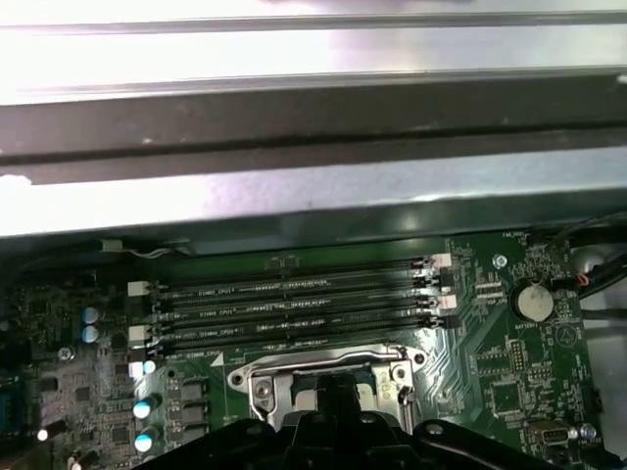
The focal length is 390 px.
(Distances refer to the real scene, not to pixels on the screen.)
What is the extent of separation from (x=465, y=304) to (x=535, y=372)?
52 millimetres

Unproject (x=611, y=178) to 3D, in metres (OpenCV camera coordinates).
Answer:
(0.047, -0.010, 0.061)

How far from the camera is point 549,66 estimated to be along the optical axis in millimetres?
249

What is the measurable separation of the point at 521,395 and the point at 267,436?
16.1 centimetres

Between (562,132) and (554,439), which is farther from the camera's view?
(554,439)

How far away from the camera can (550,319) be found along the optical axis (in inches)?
8.30

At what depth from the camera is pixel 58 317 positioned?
0.19 meters

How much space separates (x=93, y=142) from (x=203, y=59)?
0.21 metres

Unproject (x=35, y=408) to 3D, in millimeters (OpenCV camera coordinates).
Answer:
(-132, 82, 185)

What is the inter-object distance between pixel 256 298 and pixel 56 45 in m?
0.19

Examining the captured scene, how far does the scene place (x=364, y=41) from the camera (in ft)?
0.80

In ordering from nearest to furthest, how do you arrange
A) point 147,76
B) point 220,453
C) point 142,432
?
point 220,453 < point 142,432 < point 147,76

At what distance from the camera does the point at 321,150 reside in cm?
5.7

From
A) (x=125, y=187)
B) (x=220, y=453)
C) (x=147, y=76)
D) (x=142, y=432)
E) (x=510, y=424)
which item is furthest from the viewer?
(x=147, y=76)

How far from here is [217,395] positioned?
0.19 meters

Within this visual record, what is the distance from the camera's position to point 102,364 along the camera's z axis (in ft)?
0.62

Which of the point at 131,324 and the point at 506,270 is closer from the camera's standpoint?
the point at 131,324

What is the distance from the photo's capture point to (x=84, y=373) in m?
0.19

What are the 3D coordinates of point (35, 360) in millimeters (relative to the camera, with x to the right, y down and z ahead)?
(-134, 59, 187)

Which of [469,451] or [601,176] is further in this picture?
[469,451]

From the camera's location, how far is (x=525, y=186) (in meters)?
0.06

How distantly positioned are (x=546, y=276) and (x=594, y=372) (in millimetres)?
67

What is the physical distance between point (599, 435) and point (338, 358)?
14.5 cm
